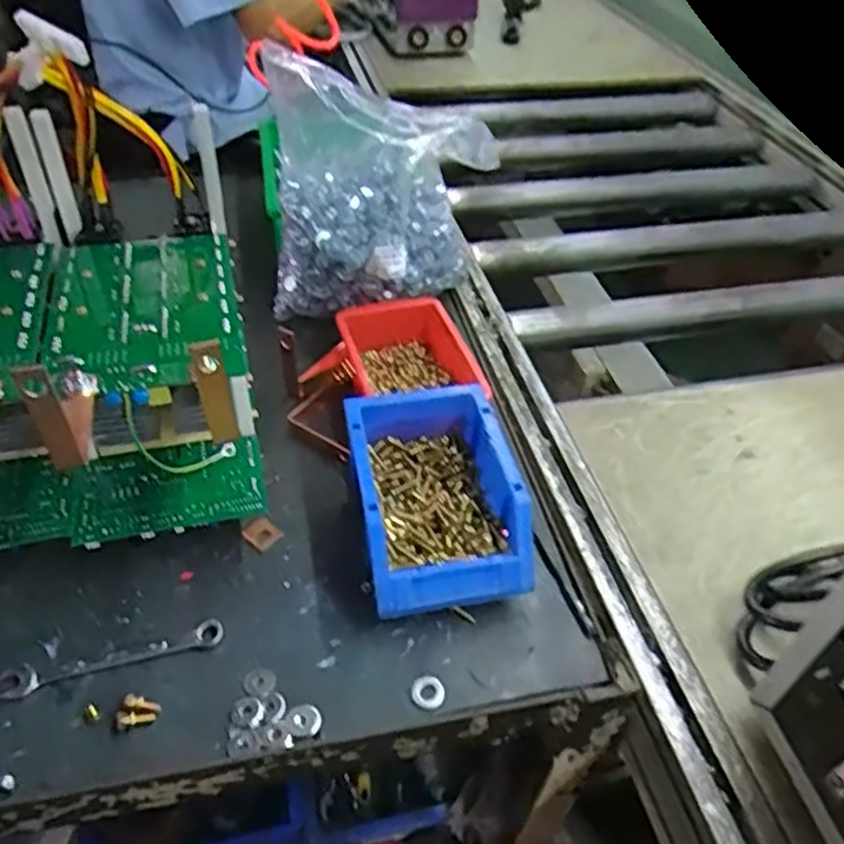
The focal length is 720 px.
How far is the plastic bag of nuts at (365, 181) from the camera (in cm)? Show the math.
Opposite edges: (278, 44), (278, 322)
Physical size ≈ 25.0 cm
Size in the image = 322 - 44 = 278 px
Depth = focal length · physical size / size in the image = 720 · 25.0 / 278 = 64.7 cm
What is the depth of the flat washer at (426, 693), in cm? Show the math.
Opposite edges: (428, 675), (428, 711)
Physical size ≈ 2.2 cm
Size in the image = 711 - 675 = 36 px
Depth = focal length · physical size / size in the image = 720 · 2.2 / 36 = 44.0 cm
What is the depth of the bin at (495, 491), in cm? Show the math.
Opposite edges: (428, 389), (464, 606)
Physical size ≈ 15.7 cm
Size in the image = √((464 - 428)² + (606 - 389)²) = 220 px
Depth = focal length · physical size / size in the image = 720 · 15.7 / 220 = 51.4 cm
